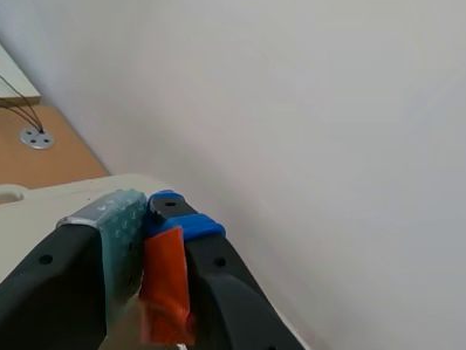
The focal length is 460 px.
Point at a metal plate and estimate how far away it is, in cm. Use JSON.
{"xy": [36, 141], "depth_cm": 99.3}
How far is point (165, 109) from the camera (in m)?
0.852
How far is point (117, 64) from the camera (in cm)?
92.3
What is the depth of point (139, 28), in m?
0.857
